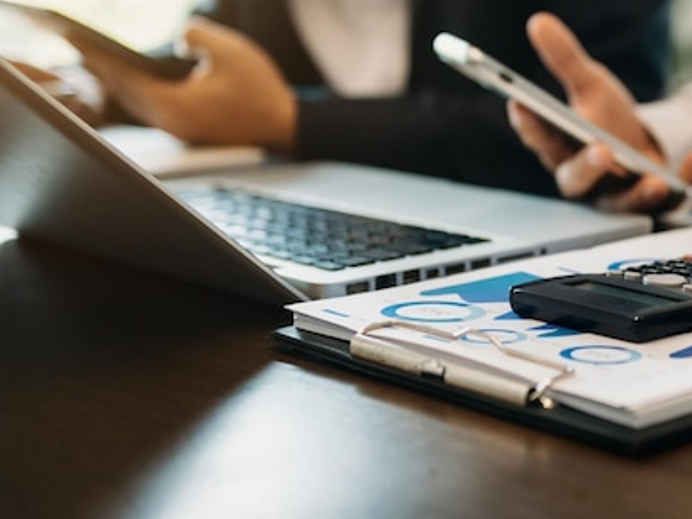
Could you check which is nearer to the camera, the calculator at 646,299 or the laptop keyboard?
the calculator
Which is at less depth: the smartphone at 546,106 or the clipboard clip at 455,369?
the clipboard clip
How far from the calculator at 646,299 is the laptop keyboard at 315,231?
23.3 cm
